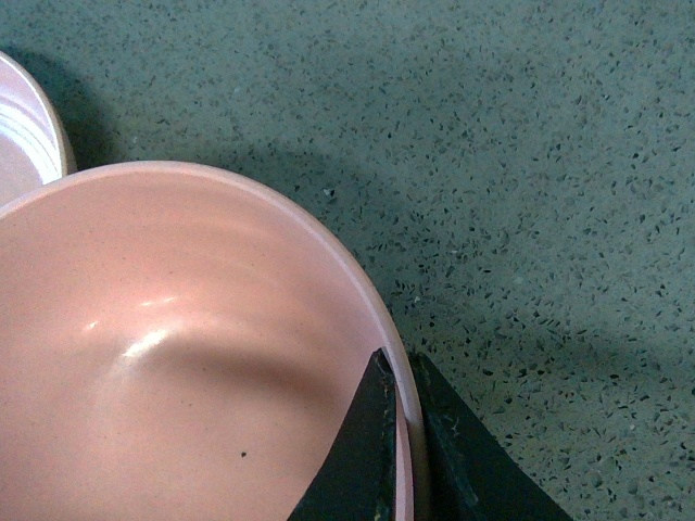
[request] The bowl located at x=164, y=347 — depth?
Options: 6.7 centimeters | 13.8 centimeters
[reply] 13.8 centimeters
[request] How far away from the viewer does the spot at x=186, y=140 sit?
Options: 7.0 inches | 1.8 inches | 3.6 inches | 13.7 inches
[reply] 7.0 inches
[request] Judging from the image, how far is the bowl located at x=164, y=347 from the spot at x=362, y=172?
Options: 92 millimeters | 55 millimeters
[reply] 92 millimeters
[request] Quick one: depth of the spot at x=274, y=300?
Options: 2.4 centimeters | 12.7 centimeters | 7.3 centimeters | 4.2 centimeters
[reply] 12.7 centimeters
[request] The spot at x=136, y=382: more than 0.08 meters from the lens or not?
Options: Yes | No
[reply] Yes
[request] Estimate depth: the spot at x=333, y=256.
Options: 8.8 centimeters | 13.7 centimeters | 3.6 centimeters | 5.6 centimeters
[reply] 8.8 centimeters
